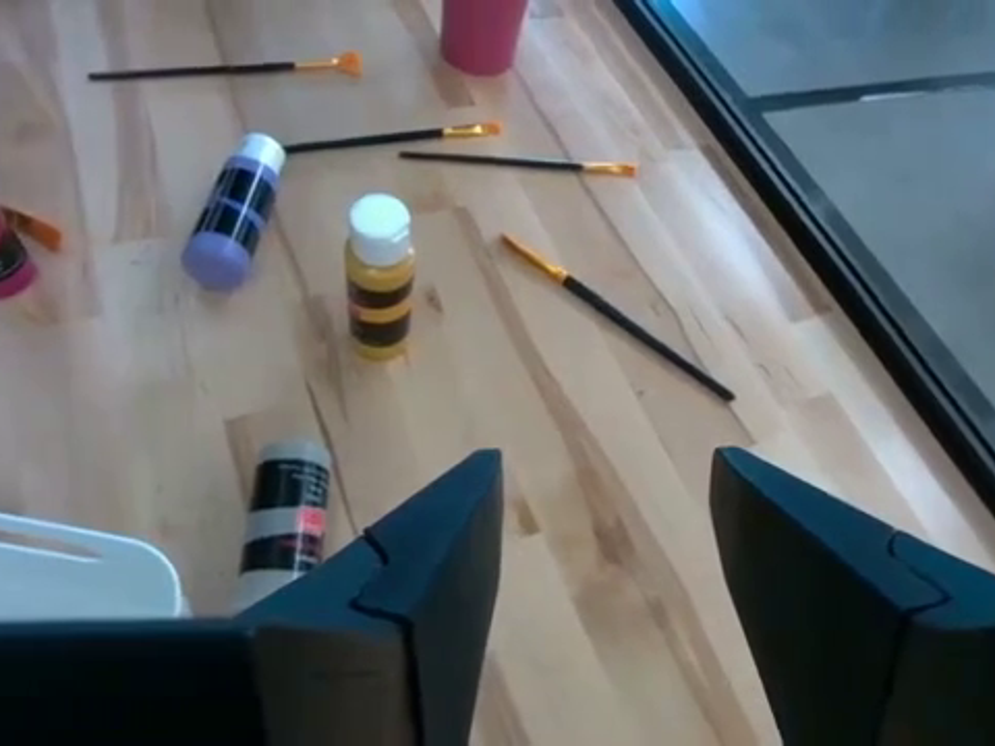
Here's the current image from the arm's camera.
Nudging the dark-handled paintbrush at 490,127 sideways with fingers on its left side in the camera's view: toward the gripper or away from the gripper? toward the gripper
If the image is revealed gradually from the bottom up, which of the dark-handled paintbrush or the yellow bottle at 380,249 appears last? the dark-handled paintbrush
If you moved straight from the lens to each object at the same pace, which trip, to the yellow bottle at 380,249 or the dark-handled paintbrush, would be quicker? the yellow bottle
If a robot cleared objects in order of distance from the camera, farthest first, would the dark-handled paintbrush be cleared before the yellow bottle at 380,249? yes
A caption banner slides in from one edge of the photo. From which edge, top or bottom, must it come to cover the yellow bottle at 380,249 before the dark-handled paintbrush? bottom
